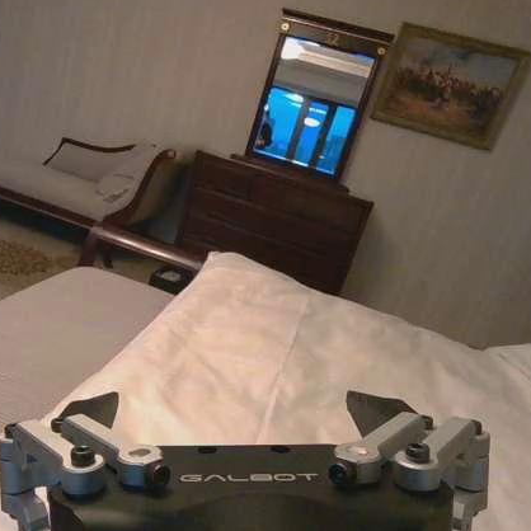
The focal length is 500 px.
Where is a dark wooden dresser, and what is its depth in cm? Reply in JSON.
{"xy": [276, 217], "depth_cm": 317.8}
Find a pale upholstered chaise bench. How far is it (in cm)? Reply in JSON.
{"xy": [33, 181], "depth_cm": 329.3}
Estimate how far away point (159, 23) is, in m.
3.540
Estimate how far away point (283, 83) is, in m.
3.415
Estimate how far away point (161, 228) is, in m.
3.691
